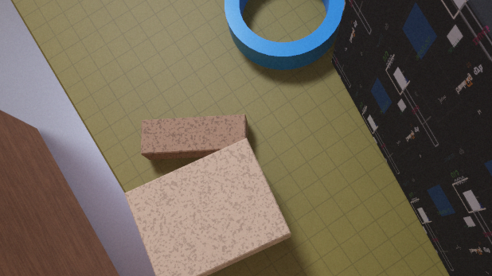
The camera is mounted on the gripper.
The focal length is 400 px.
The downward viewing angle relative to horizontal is 72°.
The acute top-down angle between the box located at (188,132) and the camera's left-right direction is 2°.
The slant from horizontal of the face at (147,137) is 0°.
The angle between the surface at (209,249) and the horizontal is 0°.
